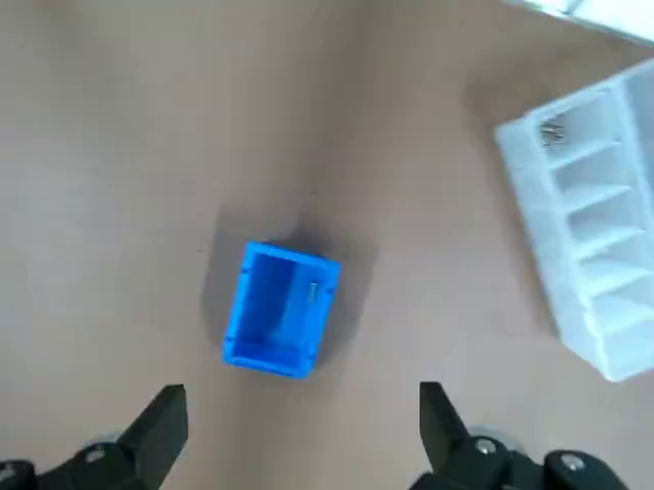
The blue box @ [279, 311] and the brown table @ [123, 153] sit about 12 inches from each other.
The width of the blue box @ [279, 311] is 5 inches.
